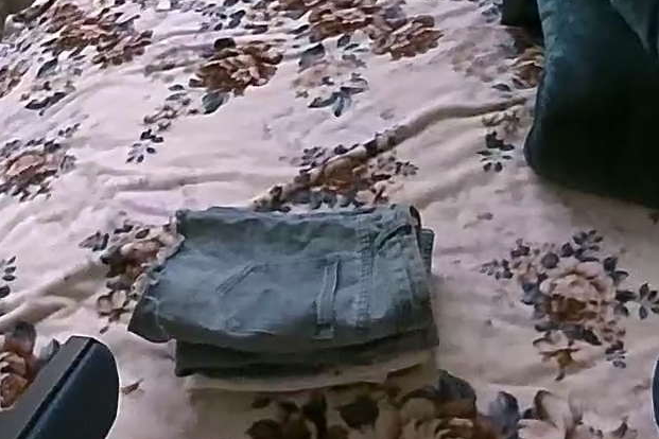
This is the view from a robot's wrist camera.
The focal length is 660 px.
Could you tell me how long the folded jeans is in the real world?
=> 300 millimetres
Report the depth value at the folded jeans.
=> 699 millimetres
